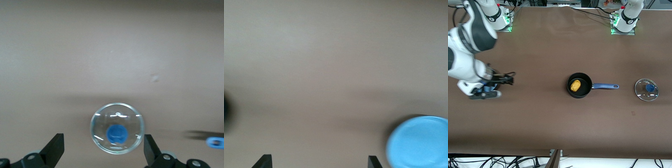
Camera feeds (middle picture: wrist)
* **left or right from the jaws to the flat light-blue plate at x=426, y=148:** Right.
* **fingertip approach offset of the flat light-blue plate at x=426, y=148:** 28 cm.
